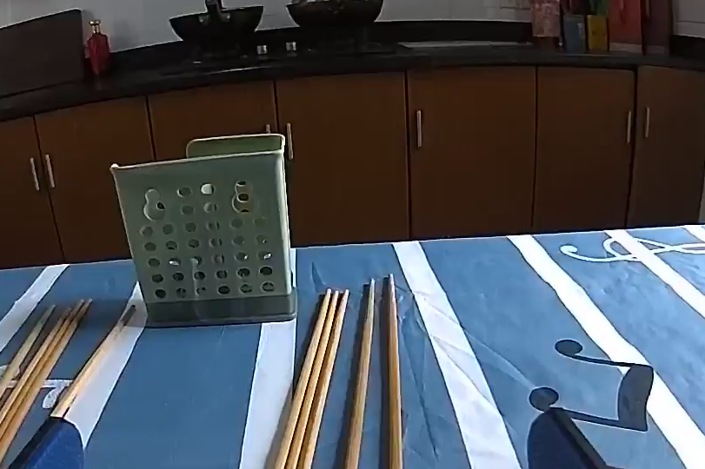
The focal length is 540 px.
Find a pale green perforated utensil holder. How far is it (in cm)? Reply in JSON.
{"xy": [209, 215], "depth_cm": 39.1}
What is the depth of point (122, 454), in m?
0.296
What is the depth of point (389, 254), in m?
0.532
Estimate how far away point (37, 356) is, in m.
0.392
